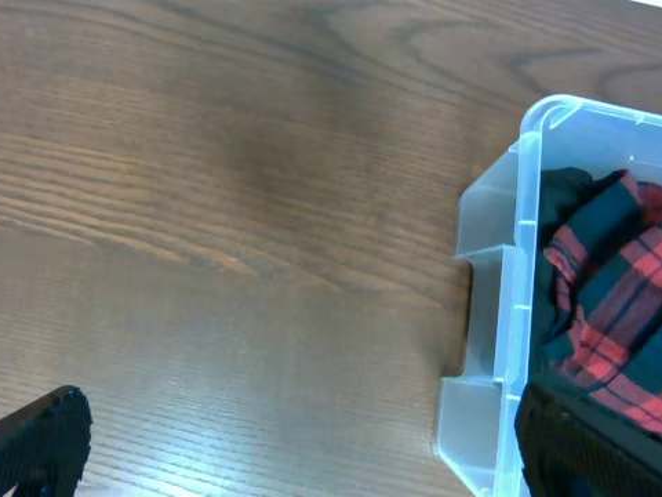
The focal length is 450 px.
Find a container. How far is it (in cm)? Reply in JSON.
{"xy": [582, 133], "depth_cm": 30.0}
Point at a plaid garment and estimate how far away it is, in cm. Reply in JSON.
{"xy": [637, 344], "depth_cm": 29.0}
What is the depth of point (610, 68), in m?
0.441
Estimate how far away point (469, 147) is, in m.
0.414
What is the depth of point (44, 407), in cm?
8.4
